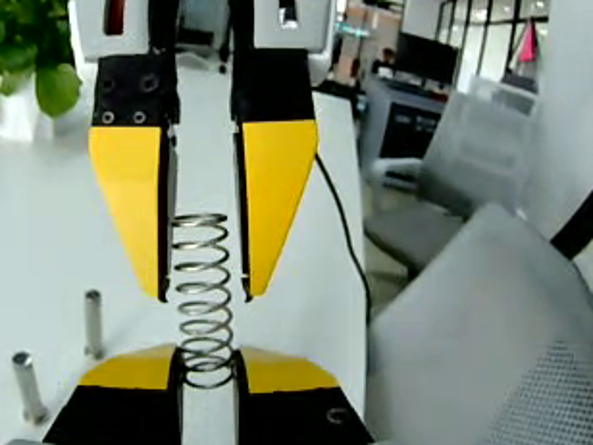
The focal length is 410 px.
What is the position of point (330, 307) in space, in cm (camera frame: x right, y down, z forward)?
(3.5, 8.2, 39.5)

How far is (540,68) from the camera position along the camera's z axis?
7.019 feet

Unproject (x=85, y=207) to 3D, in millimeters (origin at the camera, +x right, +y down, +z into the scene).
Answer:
(-249, -15, 439)

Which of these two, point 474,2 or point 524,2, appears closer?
point 524,2

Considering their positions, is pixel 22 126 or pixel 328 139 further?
pixel 328 139

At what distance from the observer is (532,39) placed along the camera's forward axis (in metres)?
2.40

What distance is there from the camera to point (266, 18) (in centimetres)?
10.3

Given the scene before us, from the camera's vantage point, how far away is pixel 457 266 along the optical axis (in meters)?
0.31

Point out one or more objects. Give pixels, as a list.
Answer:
- mesh chair (528, 380)
- spring (205, 289)

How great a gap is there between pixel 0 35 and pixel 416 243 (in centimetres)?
129.2

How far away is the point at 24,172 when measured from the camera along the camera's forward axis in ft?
1.55

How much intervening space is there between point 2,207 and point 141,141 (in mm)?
412

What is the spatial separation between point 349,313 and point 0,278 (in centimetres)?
32.8

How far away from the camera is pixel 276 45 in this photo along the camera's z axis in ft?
0.34

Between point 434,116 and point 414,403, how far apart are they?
8.660ft

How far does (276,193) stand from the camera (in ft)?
0.34

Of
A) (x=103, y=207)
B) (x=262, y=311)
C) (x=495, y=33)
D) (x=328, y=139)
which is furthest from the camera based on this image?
(x=495, y=33)

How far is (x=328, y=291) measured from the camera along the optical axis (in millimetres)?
420
